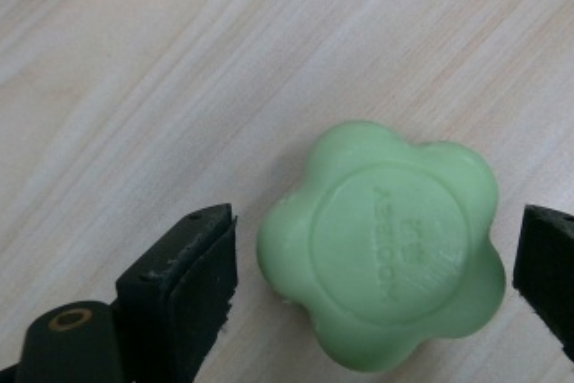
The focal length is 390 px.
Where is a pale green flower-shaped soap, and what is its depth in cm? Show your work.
Position in the image: (377, 253)
Opposite edges: (314, 147), (468, 332)
Span in the image = √((468 - 314)² + (332 - 147)²) = 241 px
Actual span ≈ 5.9 cm
Distance = focal length × actual span / span in the image = 390 × 5.9 / 241 = 9.5 cm
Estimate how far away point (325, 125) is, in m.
0.13
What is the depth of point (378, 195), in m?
0.09
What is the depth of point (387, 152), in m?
0.10
